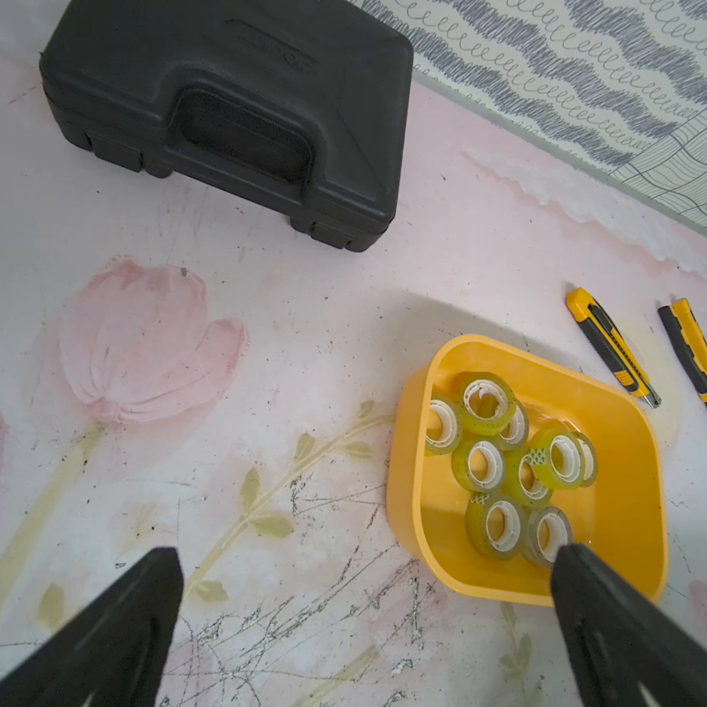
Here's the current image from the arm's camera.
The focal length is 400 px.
the yellow utility knife at 592,317 horizontal side vs hand: right
left/right shift for the black case at 254,96: 3.0 inches to the left
forward TCP travel left to the black case at 254,96: 9.9 inches
